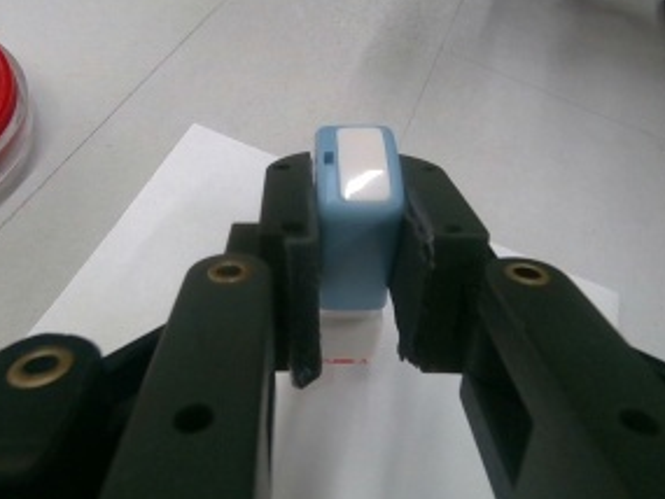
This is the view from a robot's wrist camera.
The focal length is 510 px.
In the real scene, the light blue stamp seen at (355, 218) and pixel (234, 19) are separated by 6 in, point to point.
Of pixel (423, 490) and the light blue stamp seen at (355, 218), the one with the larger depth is pixel (423, 490).
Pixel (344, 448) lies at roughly 5 in from the camera.
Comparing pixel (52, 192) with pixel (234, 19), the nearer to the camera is pixel (52, 192).
